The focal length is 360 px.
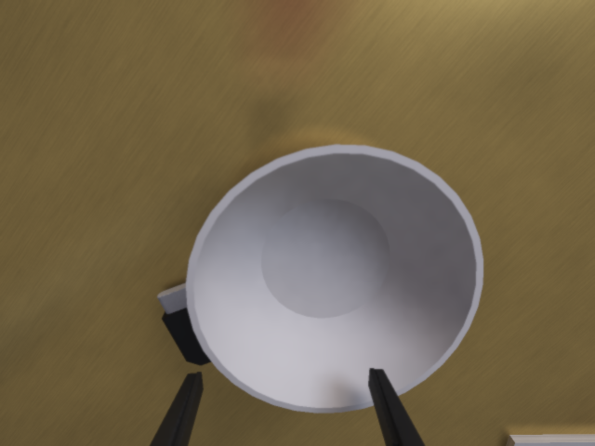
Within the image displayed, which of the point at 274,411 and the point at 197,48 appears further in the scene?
the point at 274,411

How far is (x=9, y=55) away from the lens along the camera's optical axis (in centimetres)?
14.5

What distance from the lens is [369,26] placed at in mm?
150

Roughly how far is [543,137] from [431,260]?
0.079m

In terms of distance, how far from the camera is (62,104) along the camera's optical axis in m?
0.152

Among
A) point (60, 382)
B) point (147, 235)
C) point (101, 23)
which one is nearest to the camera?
point (101, 23)

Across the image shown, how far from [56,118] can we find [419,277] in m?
0.177

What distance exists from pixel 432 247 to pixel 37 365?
0.209 metres

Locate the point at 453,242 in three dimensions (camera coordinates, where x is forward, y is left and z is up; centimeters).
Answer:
(15.4, -6.6, -0.8)

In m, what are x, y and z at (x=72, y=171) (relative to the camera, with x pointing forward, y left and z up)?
(0.160, 0.100, 0.023)

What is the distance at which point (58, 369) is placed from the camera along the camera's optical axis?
19.1 centimetres

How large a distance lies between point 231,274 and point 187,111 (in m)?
0.074

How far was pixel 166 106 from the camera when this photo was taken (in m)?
0.155

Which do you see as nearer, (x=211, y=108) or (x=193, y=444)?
(x=211, y=108)

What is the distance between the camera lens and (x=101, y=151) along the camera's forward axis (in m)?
0.159

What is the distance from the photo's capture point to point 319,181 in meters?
0.157

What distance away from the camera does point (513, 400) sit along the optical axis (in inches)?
8.67
